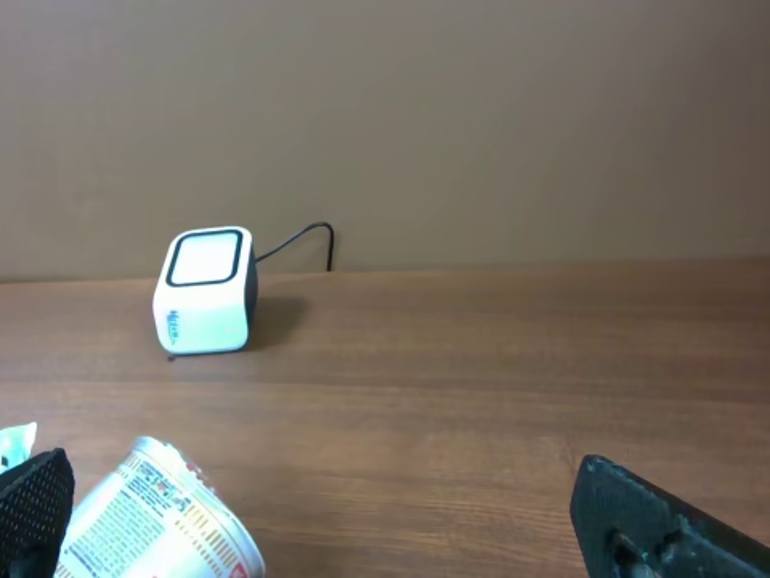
Q: A stop to keep the cup from being dragged toward the gripper should go on which side of the cup, right or left, in the camera's view?
A: Right
Q: Is it correct to say that the cup sits farther from the camera than the scanner?
A: No
Q: Shifting the gripper to the camera's left: is that moving closer to the scanner?
A: Yes
